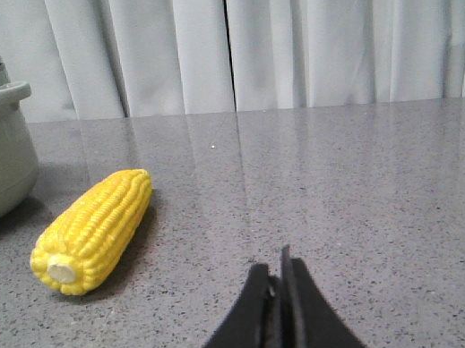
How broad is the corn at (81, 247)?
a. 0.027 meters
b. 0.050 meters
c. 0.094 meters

b

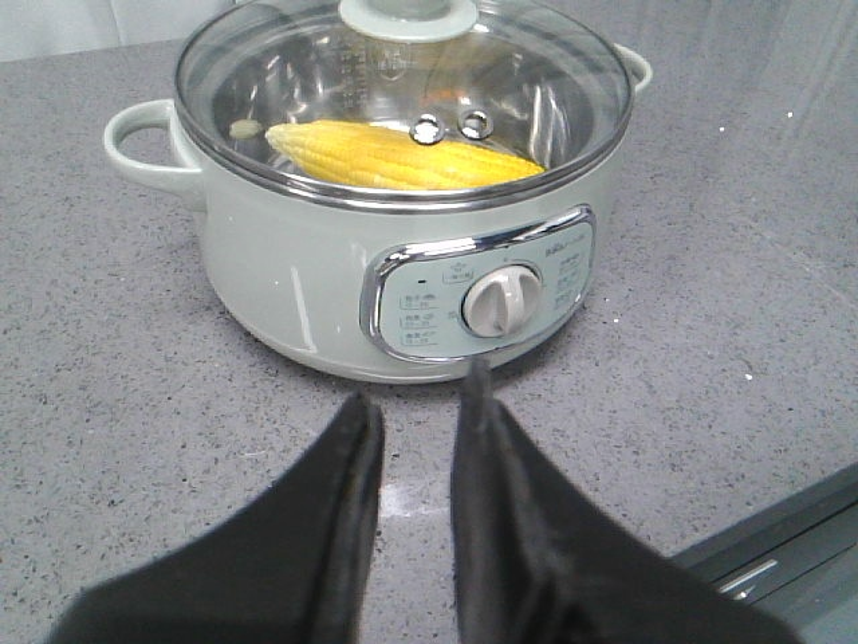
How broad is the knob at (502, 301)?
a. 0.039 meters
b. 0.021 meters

a

